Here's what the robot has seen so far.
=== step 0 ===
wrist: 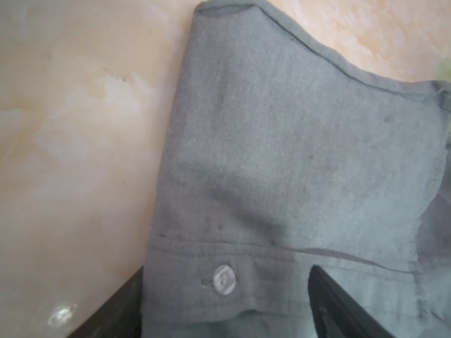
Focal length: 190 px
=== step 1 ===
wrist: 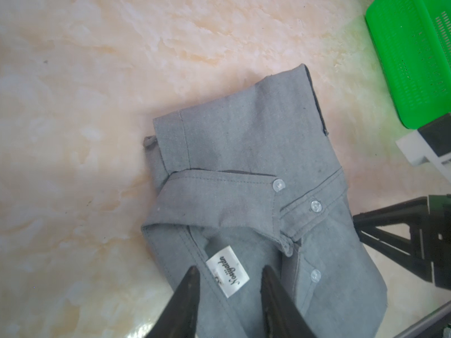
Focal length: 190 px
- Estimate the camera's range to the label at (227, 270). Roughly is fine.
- Around 161 millimeters
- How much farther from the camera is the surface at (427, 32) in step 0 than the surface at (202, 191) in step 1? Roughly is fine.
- 76 millimeters
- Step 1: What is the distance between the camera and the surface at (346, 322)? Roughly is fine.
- Around 177 millimeters
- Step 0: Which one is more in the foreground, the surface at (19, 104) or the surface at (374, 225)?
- The surface at (19, 104)
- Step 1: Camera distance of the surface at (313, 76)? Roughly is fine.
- Around 324 millimeters
